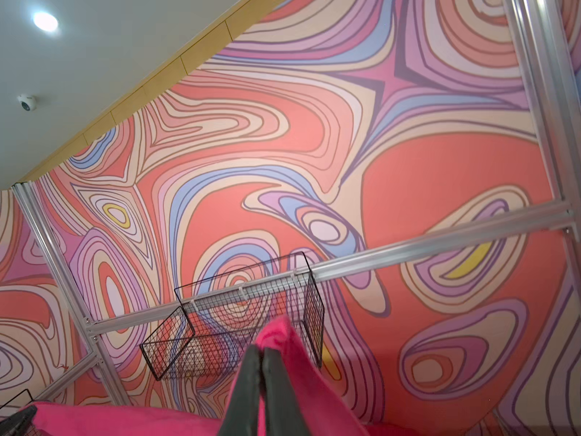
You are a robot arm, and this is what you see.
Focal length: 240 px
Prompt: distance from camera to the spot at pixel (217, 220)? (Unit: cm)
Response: 60.5 centimetres

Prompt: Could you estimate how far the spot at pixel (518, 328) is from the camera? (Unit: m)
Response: 0.513 metres

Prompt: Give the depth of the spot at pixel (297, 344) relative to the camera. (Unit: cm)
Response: 10.1 centimetres

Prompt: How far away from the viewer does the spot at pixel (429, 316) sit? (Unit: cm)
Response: 54.5 centimetres

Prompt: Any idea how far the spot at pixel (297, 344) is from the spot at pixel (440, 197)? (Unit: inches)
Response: 19.0 inches

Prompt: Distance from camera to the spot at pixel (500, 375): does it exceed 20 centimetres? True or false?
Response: True

